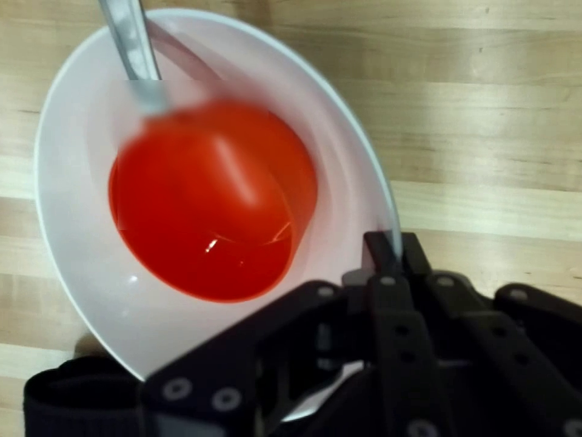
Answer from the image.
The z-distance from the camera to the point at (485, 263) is 24.2 centimeters.
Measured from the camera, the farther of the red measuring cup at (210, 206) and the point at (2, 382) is the point at (2, 382).
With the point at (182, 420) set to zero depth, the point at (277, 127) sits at 12.0 centimeters.
